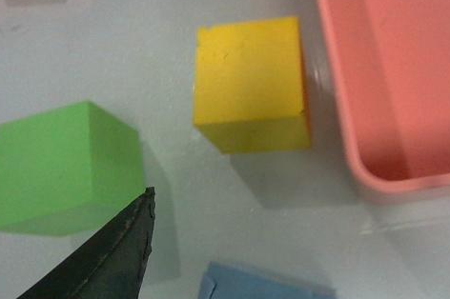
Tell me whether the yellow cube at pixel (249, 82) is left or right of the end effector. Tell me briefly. left
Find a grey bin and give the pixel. I don't see any grey bin in this image.
